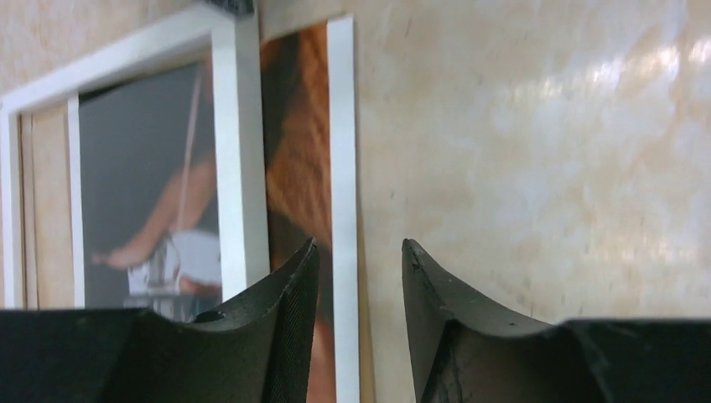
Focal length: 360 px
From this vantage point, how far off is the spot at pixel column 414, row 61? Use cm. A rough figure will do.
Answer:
Somewhere near 19cm.
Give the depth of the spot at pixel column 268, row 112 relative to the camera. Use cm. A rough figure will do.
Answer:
I'd estimate 23cm.
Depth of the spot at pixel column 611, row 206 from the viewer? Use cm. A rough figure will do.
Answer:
15cm or so.
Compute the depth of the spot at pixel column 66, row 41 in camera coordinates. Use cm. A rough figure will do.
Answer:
Roughly 35cm from the viewpoint.
